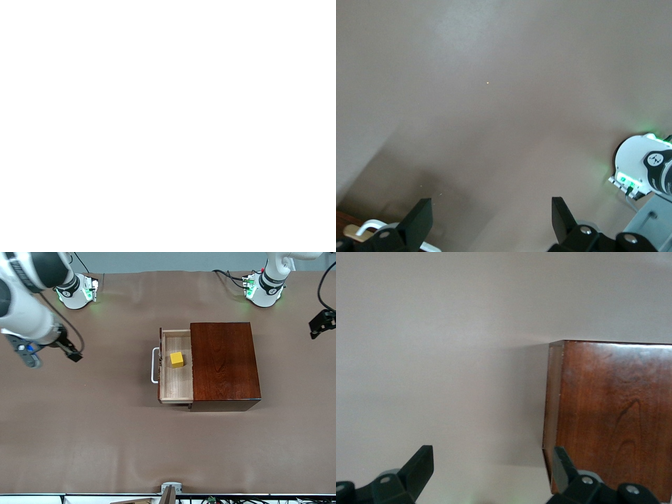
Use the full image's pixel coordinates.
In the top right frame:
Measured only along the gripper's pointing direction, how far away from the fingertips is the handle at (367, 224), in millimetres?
188 mm
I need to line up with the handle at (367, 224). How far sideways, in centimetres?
23.7 cm left
